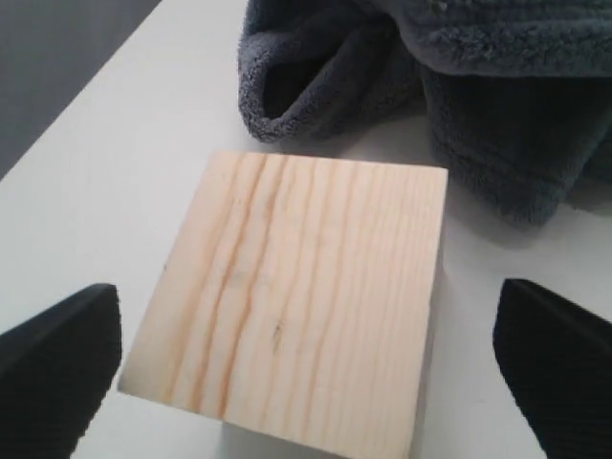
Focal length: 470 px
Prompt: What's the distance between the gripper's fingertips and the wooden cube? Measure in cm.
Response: 1.3 centimeters

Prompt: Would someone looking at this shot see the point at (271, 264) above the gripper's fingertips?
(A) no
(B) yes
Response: (B)

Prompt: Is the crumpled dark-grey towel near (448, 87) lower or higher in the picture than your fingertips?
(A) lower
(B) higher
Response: (B)

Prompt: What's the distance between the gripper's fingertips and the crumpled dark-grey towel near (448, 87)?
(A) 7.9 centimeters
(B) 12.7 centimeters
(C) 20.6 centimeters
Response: (B)

